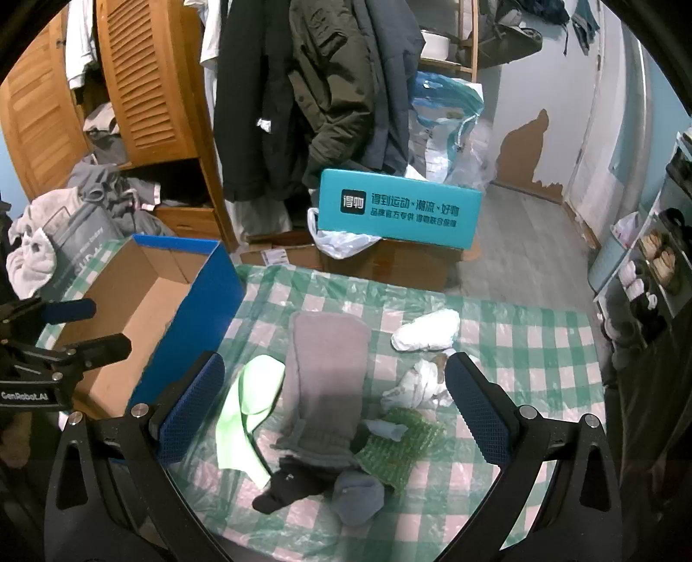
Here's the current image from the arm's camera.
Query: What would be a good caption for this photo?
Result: Robot grippers hover over a checked tablecloth scattered with socks and other cloth items in a cluttered room.
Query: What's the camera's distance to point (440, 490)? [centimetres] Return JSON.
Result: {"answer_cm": 21.8}
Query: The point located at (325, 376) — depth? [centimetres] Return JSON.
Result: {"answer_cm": 29.0}
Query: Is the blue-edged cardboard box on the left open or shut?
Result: Open
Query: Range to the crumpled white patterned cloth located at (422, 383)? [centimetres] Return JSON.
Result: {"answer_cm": 27.8}
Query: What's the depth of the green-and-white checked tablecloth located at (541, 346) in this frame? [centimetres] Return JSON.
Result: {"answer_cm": 31.4}
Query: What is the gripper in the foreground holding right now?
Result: It isn't holding anything; its jaws are spread apart.
